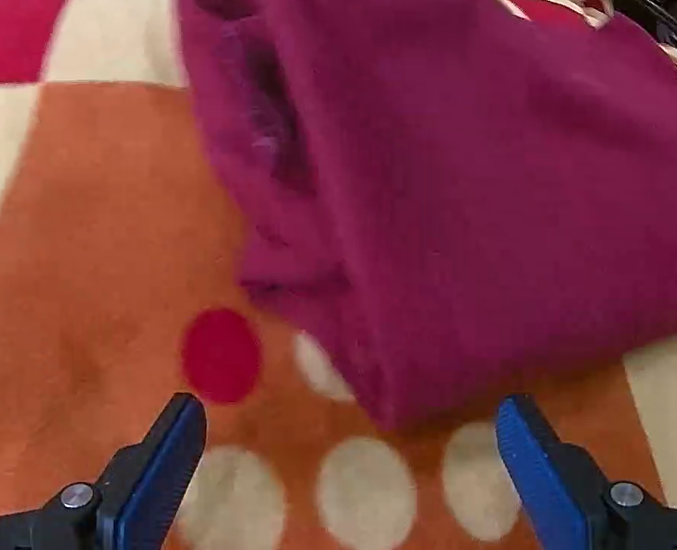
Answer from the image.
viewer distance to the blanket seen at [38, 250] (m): 0.137
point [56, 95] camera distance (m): 0.166
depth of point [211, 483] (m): 0.120
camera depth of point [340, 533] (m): 0.122
